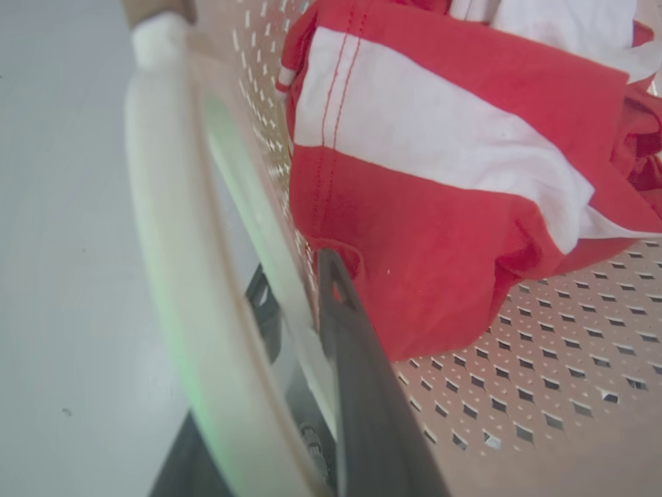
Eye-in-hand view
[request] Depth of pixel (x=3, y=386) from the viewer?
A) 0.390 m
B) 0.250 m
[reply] A)
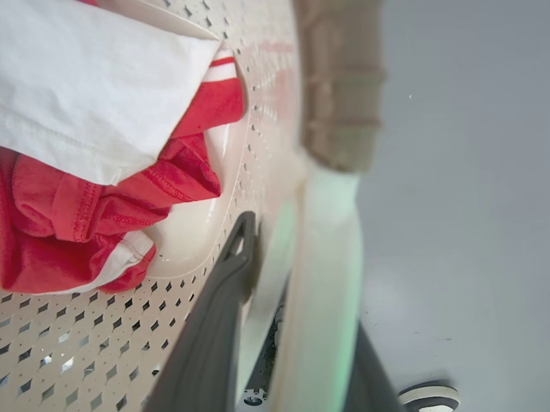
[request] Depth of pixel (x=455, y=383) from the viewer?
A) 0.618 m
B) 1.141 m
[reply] A)
